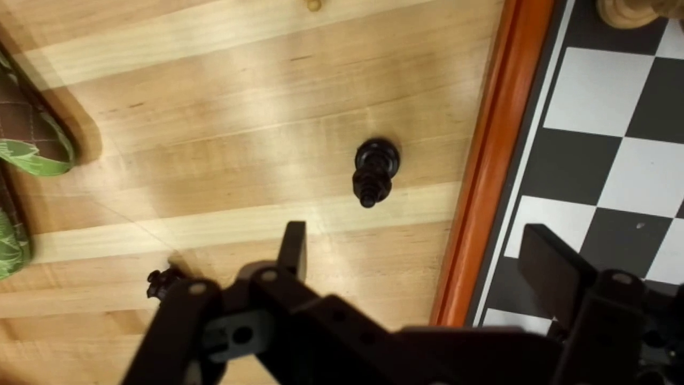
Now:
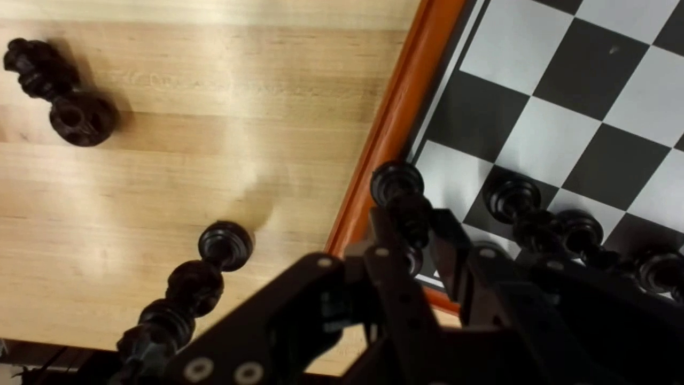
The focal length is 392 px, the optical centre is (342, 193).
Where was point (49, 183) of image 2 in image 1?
hidden
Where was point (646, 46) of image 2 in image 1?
[670, 219]
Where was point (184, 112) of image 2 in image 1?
hidden
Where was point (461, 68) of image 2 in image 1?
[505, 254]
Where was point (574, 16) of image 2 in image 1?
[596, 206]
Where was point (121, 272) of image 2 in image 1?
out of view
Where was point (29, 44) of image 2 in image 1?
[162, 276]
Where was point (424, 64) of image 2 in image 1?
[472, 254]
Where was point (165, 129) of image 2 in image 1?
hidden
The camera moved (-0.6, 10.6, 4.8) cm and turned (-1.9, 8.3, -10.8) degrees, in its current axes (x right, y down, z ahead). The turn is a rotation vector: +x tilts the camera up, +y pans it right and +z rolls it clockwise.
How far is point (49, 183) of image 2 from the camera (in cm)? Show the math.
Same point in image 1: hidden, so can't triangulate
Depth by eye ≈ 27.4 cm
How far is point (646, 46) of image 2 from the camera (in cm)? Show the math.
Same point in image 1: (670, 219)
Lens distortion: small
Corrected for the turn = (670, 219) rotated by (1.9, -8.3, 10.8) degrees = (575, 254)
Shift in y = 254 − 46 = 208 px
Pixels from centre = 254 − 193 = 61 px
Depth = (focal length × move down − pixels from centre × move ahead) ÷ shift = (392 × 10.6 − 61 × 4.8) ÷ 208 = (4155.2 − 292.8) ÷ 208 = 3862.4 ÷ 208 = 18.6 cm
